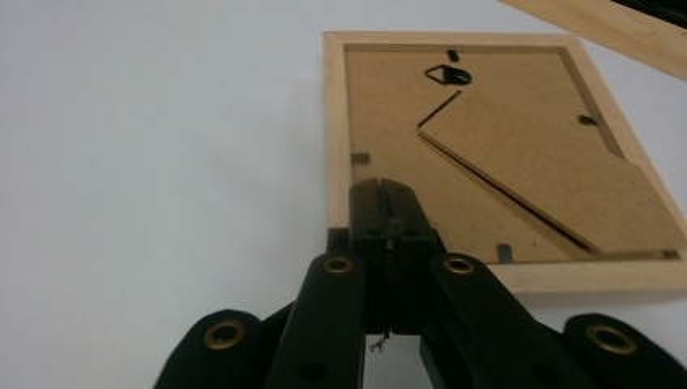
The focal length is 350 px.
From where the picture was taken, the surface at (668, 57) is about 24.1 centimeters away.
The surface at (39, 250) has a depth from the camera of 13.3 centimeters.
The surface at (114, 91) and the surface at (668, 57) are 34.7 centimeters apart.
